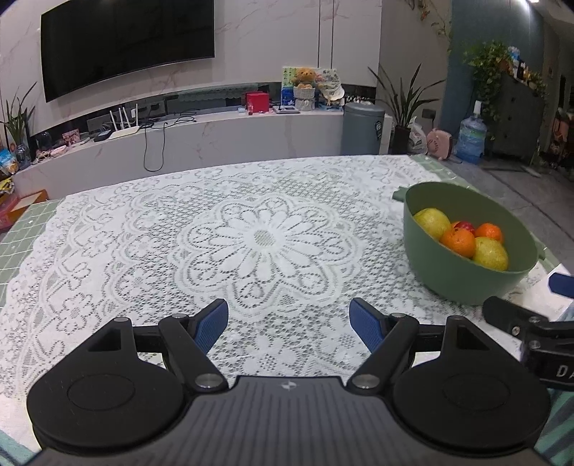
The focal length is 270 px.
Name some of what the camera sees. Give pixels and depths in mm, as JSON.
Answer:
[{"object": "bowl", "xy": [462, 276], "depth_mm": 224}]

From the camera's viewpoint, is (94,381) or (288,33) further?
(288,33)

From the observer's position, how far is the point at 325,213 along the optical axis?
1.376ft

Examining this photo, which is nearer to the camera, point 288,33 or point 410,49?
point 288,33

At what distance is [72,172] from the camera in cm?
128.0

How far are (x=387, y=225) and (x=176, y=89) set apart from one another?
1.67m

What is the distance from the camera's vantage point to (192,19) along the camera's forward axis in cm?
110.9

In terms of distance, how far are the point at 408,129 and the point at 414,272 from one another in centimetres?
189.9

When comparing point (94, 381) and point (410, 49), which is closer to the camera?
point (94, 381)

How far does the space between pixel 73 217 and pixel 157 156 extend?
3.828 ft

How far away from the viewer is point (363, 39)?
1.50 meters

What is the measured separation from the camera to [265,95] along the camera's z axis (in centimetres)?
152.7

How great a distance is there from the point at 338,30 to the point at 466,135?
1414mm

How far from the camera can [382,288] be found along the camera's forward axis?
0.29 meters

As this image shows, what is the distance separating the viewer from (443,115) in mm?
2002

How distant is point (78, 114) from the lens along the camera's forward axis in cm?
127.7

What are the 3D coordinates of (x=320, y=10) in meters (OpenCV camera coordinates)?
(0.222, -1.559, 1.316)

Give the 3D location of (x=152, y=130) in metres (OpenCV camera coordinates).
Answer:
(-0.800, -0.645, 1.340)
